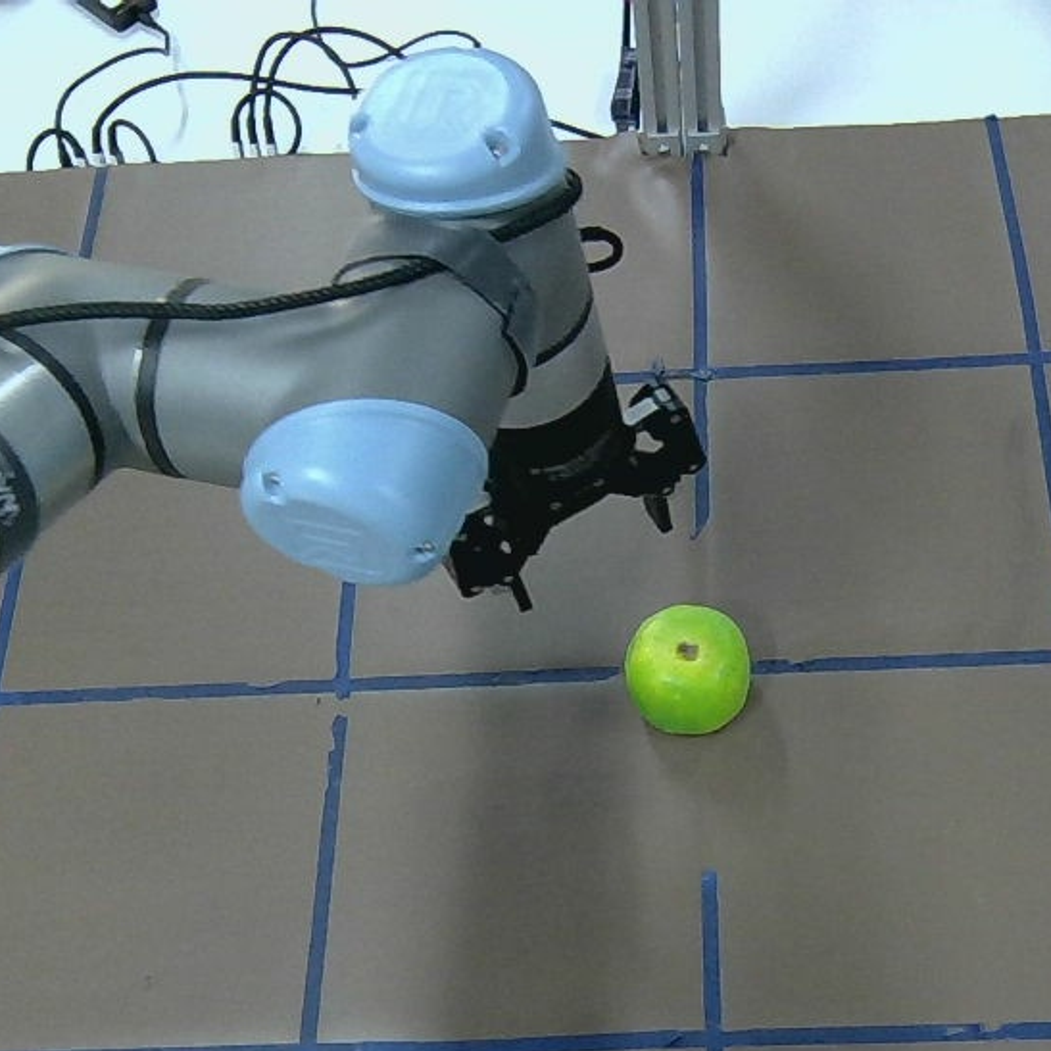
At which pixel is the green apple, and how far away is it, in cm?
(688, 669), 81.2 cm
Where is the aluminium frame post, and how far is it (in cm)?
(681, 104), 102.6 cm
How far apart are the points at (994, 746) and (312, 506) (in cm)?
52.2
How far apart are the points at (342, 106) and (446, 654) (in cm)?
45.4
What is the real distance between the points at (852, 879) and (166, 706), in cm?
46.7
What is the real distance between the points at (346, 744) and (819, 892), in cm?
31.9
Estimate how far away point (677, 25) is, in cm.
95.4
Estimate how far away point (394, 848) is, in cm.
84.3
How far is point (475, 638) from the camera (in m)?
0.901
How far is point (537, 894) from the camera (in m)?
0.829
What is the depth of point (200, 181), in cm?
109.0
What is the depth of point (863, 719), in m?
0.864
